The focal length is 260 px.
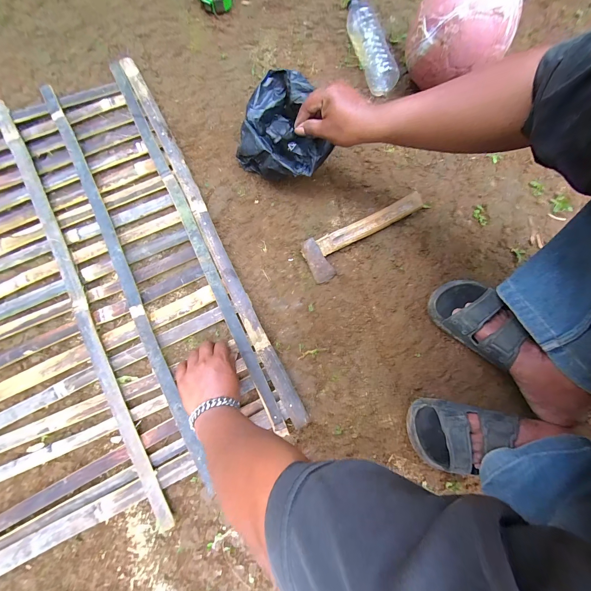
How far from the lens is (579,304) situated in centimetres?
37.9

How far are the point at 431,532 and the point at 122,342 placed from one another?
538mm

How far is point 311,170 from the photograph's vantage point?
0.51 meters

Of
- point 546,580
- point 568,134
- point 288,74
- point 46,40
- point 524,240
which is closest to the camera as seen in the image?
point 546,580

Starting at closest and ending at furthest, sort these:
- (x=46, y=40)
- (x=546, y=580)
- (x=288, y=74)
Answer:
1. (x=546, y=580)
2. (x=288, y=74)
3. (x=46, y=40)

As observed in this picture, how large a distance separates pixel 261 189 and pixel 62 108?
47.7 centimetres

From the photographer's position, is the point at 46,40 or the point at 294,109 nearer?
the point at 294,109

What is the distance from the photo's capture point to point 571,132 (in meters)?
0.26

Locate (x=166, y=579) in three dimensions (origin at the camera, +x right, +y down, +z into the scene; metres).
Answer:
(-0.215, 0.475, 0.442)

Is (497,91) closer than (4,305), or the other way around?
(497,91)

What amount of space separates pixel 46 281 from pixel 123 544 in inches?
19.78

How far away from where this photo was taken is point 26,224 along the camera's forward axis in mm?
553

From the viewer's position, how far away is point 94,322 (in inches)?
19.59

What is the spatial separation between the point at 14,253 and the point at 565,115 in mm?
881

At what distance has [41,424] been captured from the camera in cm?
46.8

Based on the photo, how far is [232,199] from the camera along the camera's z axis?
56.7 cm

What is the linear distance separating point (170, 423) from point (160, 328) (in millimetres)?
173

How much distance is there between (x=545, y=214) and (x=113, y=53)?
1.07 metres

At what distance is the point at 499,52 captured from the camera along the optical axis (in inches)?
19.30

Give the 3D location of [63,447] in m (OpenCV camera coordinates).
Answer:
(-0.405, 0.264, 0.462)

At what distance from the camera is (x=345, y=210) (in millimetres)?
565

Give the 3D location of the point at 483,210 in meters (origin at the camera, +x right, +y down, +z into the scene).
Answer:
(0.404, -0.183, 0.570)
